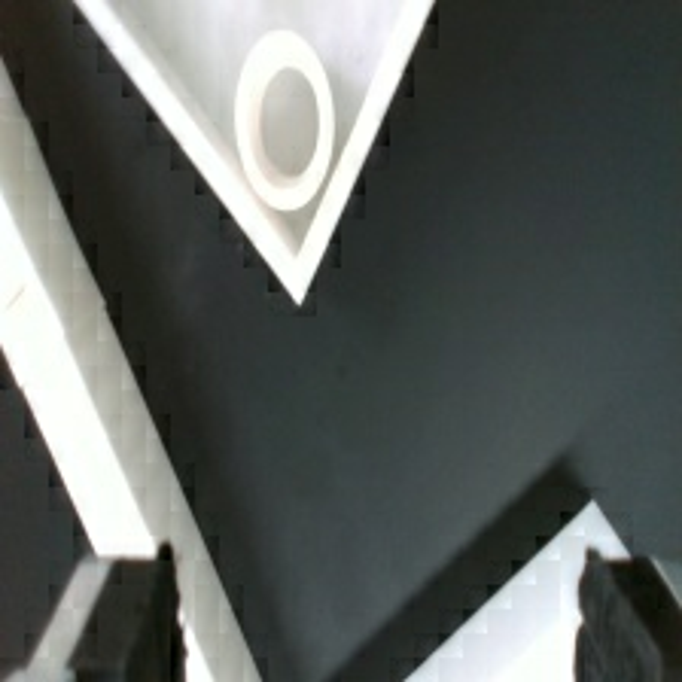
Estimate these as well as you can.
The distance between the lens and pixel (650, 83) is 7.4 inches.
The distance between the lens and pixel (476, 540) is 8.3 inches.
The distance between the lens and pixel (175, 476) is 8.1 inches.
The distance between the lens and pixel (616, 172) is 7.5 inches.
The distance between the lens and pixel (500, 275) is 7.7 inches.
The distance between the lens and pixel (214, 165) is 6.5 inches.
In camera coordinates, pixel (476, 184) has a depth of 7.5 inches.
Measured in 3D, the distance from pixel (214, 165) to pixel (175, 476) is 3.2 inches.
